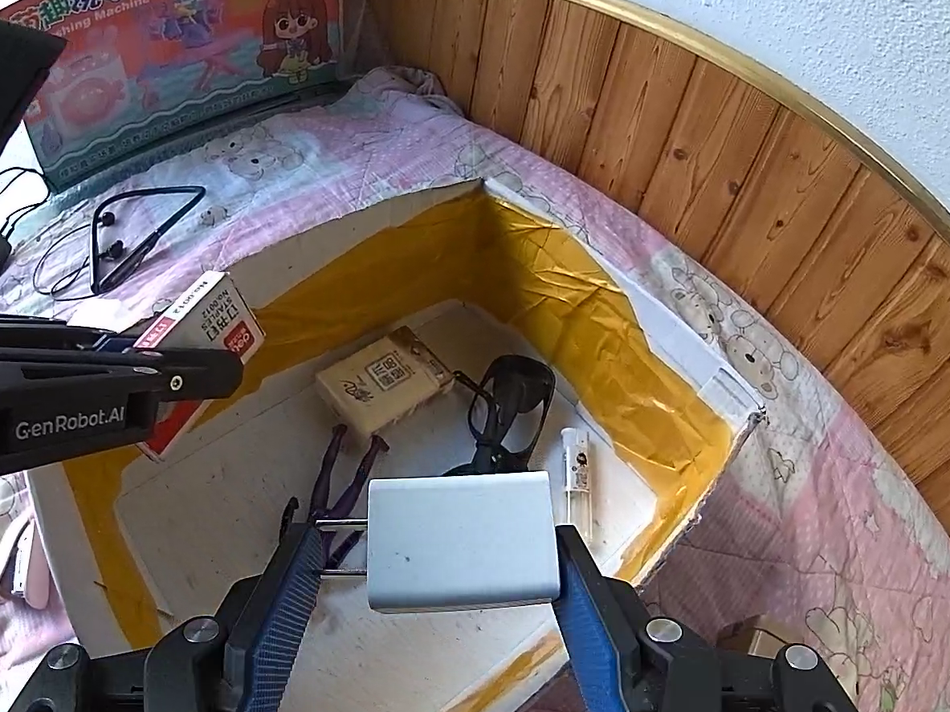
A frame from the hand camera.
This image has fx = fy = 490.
If the items were numbered upward starting from the bottom of the picture, which of the white charger plug or the tan packet seen at x=385, y=384 gets the smaller number?
=> the white charger plug
To crop the white charger plug out of the photo while keeping the tan packet seen at x=385, y=384, which edge should you trim from: bottom or top?
=> bottom
